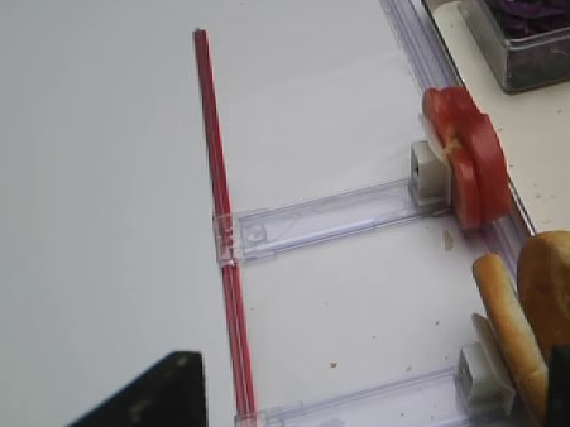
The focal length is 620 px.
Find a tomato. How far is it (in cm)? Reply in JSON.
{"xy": [464, 182], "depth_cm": 34.5}
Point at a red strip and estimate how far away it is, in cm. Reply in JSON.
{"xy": [231, 274], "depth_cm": 39.2}
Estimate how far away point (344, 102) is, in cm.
46.9
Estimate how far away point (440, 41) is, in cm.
47.0
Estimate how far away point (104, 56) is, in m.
0.521
